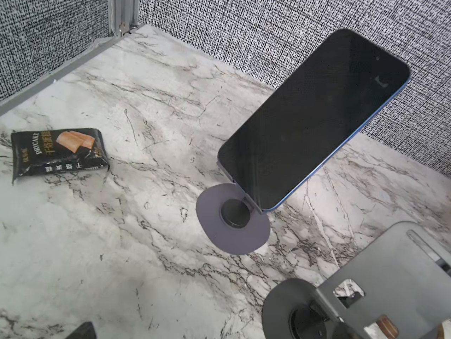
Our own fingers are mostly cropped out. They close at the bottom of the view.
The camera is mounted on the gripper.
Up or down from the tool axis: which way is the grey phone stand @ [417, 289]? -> down
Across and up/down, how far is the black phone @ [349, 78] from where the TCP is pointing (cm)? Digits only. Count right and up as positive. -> (+10.7, +8.2)
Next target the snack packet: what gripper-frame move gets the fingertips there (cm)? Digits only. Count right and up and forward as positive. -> (-13.0, +2.7, +14.6)
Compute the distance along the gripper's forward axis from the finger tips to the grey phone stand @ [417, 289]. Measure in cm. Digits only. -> 4.5
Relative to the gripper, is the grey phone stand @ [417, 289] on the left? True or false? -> False.
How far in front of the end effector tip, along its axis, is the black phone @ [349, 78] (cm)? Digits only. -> 14.0
